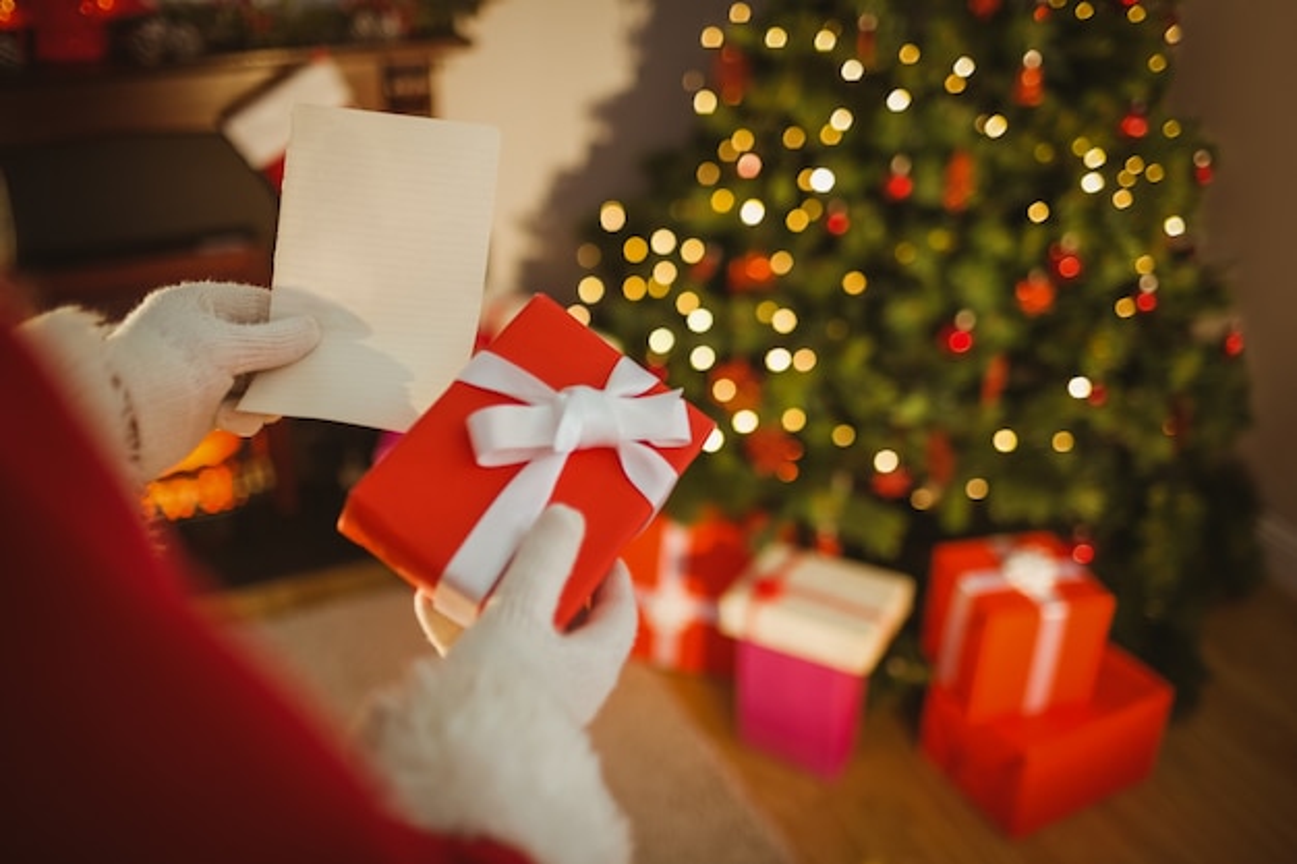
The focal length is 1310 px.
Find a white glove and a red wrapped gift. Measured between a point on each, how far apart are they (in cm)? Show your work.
White glove: at (170, 365), depth ~ 77.2 cm
Red wrapped gift: at (525, 463), depth ~ 81.5 cm
Offset in the image plane ~ 21.3 cm
Depth offset = 81.5 - 77.2 = 4.3 cm
Distance = sqrt(offset in the image plane**2 + depth offset**2) = sqrt(21.3**2 + 4.3**2) = 21.7 cm
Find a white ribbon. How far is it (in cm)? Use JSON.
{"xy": [548, 456], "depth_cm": 80.7}
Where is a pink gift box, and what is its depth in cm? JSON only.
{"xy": [809, 651], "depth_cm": 149.1}
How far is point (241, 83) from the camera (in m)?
1.741
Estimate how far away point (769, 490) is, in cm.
165.5
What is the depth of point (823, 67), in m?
1.613
